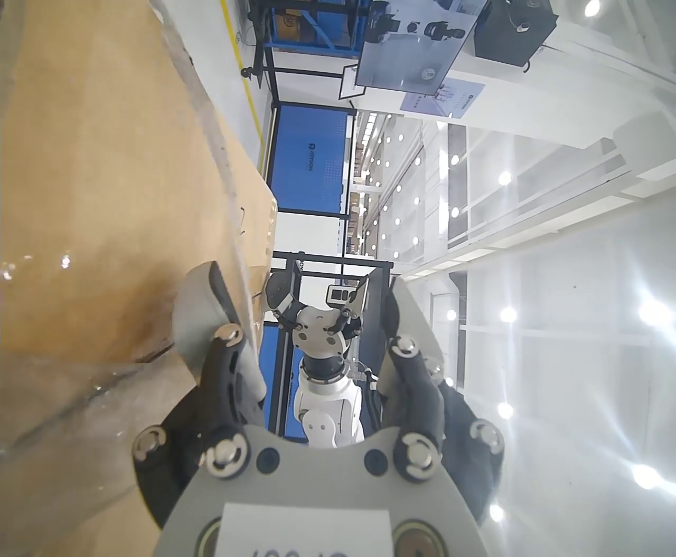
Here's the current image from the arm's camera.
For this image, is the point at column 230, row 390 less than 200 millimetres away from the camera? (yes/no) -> yes
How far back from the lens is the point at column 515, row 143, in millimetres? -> 4083 millimetres
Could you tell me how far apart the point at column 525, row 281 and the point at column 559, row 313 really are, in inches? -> 29.1 inches
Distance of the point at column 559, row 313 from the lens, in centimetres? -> 389.2 centimetres
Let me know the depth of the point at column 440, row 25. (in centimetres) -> 180.3 centimetres
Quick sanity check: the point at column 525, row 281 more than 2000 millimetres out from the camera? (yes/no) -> yes
